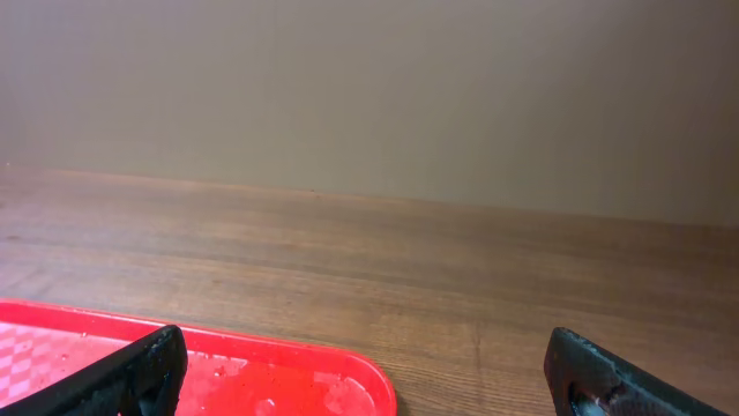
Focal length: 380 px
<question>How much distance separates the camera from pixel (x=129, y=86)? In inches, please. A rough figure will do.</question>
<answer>24 in or so.</answer>
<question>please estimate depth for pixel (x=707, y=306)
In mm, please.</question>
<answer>The camera is 403 mm from pixel (x=707, y=306).</answer>
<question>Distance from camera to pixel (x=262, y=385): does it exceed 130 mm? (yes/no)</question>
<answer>yes</answer>
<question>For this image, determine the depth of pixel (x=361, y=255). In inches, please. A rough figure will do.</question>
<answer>I'd say 18 in.</answer>
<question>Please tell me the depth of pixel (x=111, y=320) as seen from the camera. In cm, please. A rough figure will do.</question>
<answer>About 32 cm from the camera.</answer>
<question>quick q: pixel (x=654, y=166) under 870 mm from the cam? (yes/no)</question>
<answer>yes</answer>
